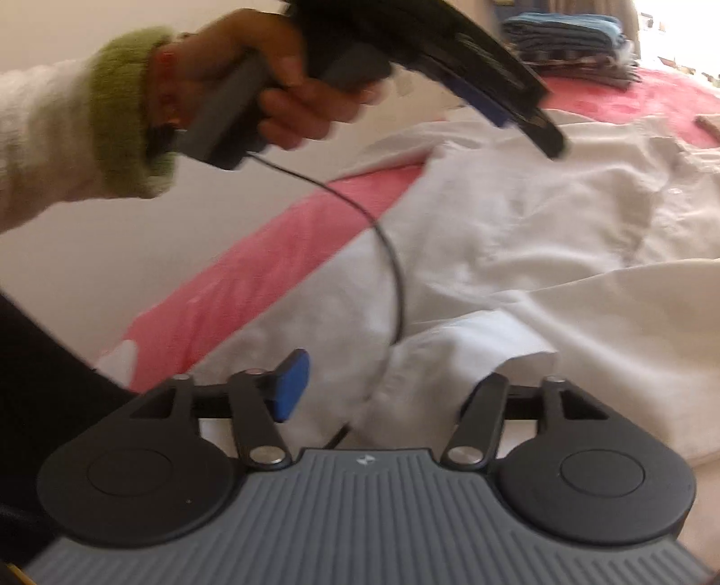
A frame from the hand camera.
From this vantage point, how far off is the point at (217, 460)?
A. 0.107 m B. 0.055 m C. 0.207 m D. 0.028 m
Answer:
B
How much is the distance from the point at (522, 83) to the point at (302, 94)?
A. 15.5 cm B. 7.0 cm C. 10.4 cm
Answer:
C
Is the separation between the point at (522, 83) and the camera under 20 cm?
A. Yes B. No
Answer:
A
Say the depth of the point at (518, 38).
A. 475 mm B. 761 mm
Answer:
A
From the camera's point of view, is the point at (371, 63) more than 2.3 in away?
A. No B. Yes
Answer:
B
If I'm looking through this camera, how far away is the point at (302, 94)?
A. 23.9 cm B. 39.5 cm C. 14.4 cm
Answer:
C
